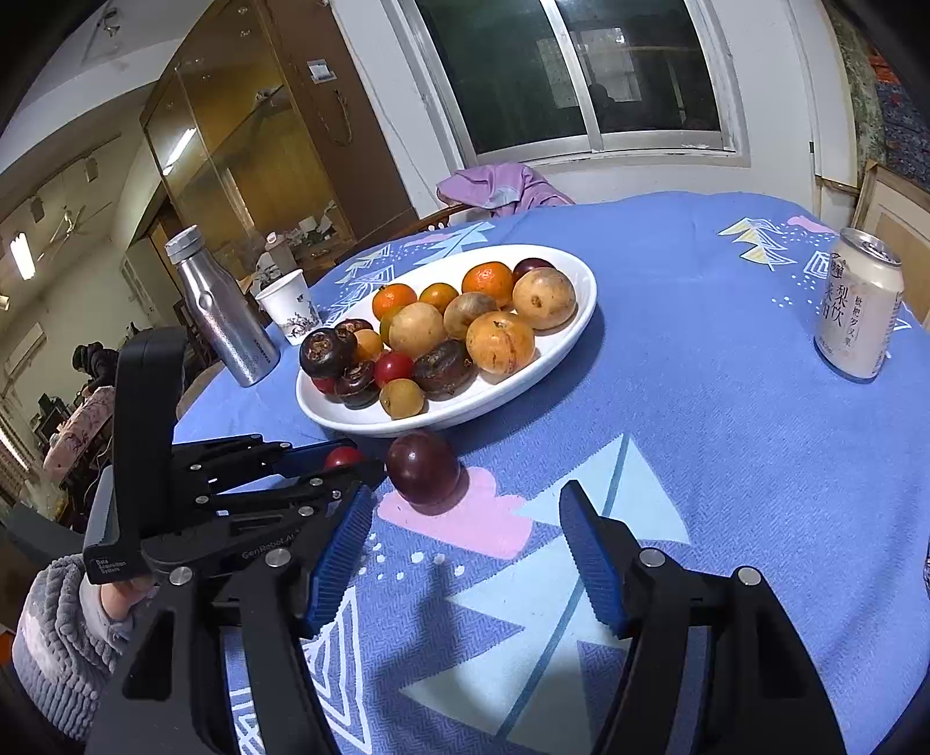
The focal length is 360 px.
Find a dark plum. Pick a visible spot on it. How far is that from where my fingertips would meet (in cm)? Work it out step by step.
Where the fingertips would meet: pixel (470, 494), depth: about 12.9 cm
Dark plum: pixel (423, 466), depth: about 17.2 cm
Ahead = object depth - fingertip depth = 17.2 - 12.9 = 4.3 cm
Right of the fingertips: about -2.3 cm
Down from the fingertips: about -0.2 cm
Distance = sqrt(ahead^2 + right^2 + down^2) = sqrt(4.3^2 + (-2.3)^2 + (-0.2)^2) = 4.9 cm
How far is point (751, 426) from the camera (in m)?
0.154
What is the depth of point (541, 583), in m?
0.141
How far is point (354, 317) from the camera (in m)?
0.361
